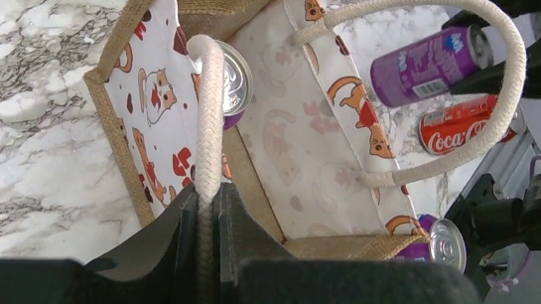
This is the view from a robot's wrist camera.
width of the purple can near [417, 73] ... 6.0 cm
